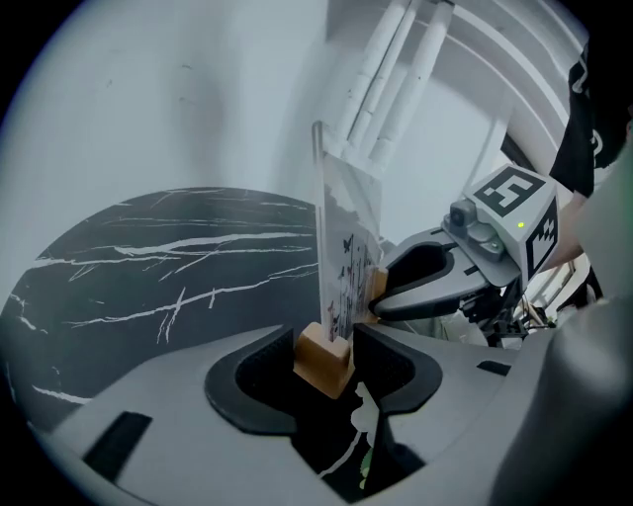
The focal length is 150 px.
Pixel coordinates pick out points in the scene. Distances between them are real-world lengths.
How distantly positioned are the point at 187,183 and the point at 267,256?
347 millimetres

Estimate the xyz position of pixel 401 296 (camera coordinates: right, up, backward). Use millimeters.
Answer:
(72, -39, -119)

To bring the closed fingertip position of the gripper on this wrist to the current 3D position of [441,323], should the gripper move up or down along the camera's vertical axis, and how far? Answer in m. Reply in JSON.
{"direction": "down", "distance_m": 0.054}

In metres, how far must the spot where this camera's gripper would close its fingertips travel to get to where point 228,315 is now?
0.089

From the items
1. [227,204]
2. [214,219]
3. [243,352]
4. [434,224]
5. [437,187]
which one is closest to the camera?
[243,352]

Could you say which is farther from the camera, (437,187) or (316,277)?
(437,187)

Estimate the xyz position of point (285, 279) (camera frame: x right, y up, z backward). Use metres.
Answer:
(-0.040, -0.032, -0.174)

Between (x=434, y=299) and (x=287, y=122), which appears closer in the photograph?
(x=434, y=299)

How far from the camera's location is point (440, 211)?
0.702m

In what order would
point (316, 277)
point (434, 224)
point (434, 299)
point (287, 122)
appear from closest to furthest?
point (434, 299), point (316, 277), point (287, 122), point (434, 224)

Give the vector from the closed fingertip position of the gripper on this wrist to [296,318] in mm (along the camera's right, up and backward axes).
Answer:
(-30, -12, -28)

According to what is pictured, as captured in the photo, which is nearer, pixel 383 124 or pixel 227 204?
pixel 227 204

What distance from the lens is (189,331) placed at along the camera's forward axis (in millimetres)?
91

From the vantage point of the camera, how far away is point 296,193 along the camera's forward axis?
79.6cm

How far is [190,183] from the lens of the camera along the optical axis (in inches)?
11.96

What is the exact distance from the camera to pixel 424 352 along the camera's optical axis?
0.182ft

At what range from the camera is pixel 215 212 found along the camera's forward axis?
23.4cm

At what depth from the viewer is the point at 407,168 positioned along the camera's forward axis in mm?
642

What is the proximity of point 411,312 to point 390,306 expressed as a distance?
0.064ft

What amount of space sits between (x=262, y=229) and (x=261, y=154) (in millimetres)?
495

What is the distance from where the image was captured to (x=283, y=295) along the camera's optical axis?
0.507 ft

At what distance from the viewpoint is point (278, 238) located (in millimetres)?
237

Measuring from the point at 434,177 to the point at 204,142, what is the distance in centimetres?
98.6

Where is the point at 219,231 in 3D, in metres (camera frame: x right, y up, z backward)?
(-0.149, 0.031, -0.199)

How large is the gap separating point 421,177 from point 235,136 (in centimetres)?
85.2

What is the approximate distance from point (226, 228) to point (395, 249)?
0.244 meters

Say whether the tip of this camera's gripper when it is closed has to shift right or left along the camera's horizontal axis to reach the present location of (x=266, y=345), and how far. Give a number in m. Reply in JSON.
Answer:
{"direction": "left", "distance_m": 0.037}
